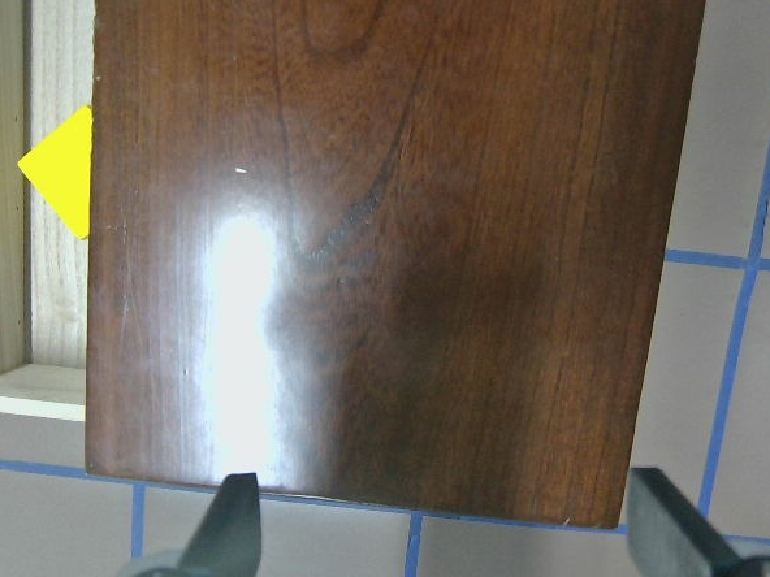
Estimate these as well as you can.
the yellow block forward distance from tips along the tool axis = 15 centimetres
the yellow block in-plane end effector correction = 18 centimetres left, 9 centimetres up
